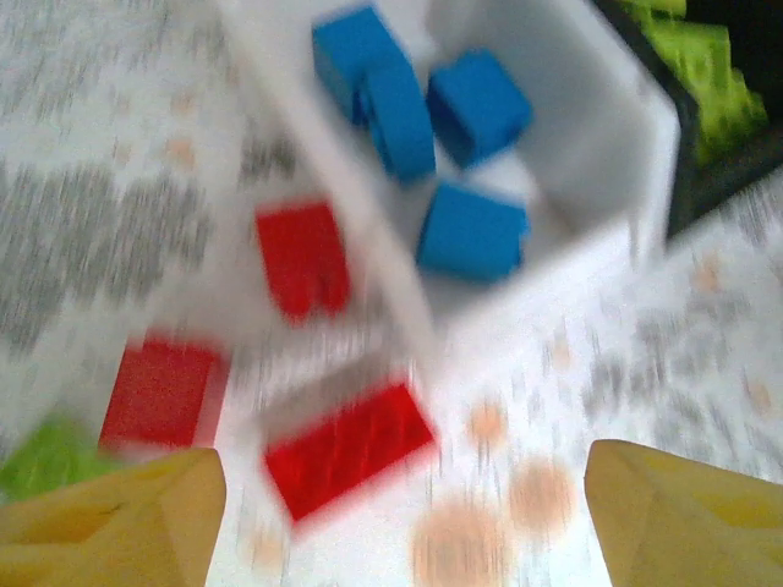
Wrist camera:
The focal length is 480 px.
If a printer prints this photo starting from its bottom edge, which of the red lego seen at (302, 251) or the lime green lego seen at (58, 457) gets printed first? the lime green lego
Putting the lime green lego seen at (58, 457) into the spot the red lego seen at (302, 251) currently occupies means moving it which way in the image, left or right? right
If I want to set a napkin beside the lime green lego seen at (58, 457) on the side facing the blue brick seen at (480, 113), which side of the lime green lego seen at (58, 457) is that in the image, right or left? right
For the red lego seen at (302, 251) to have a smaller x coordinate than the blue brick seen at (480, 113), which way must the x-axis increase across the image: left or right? right
